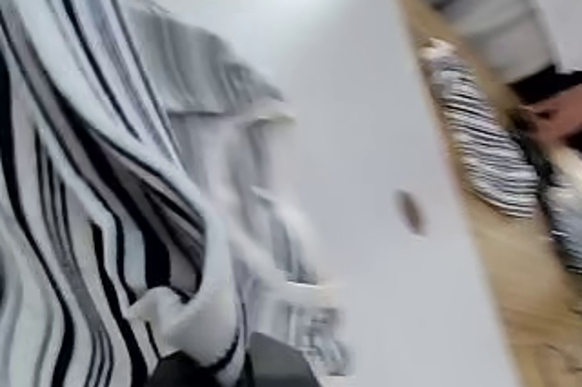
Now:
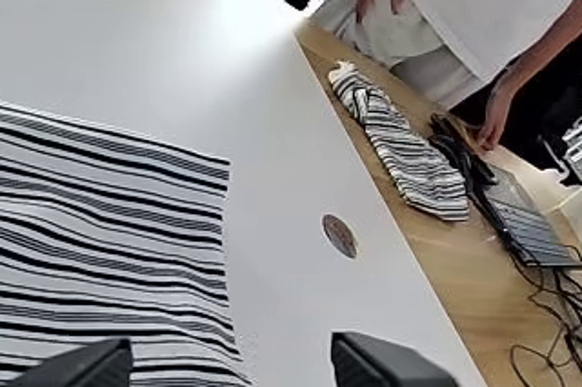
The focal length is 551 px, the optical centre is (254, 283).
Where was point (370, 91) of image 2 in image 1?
[461, 76]
